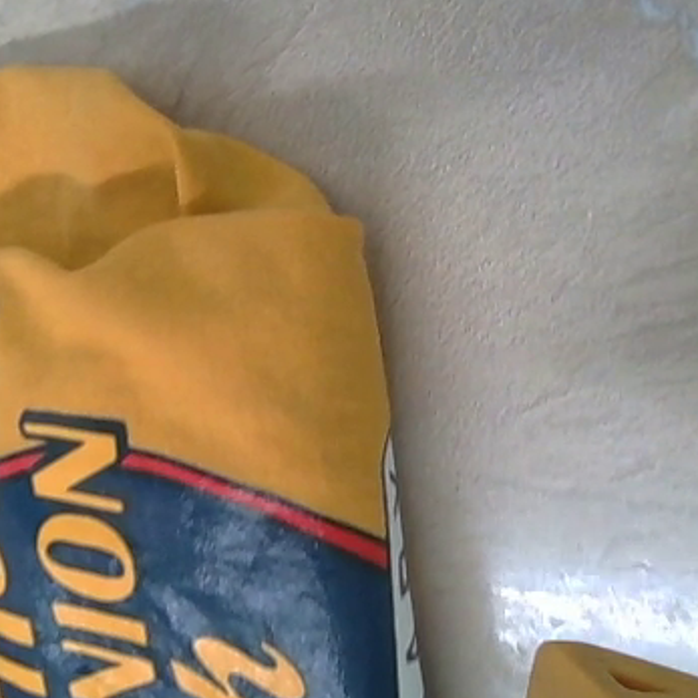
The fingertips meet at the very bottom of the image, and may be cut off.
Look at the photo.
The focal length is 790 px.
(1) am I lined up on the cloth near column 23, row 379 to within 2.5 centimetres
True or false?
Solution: False.
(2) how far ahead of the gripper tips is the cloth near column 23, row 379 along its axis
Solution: About 2.5 inches.
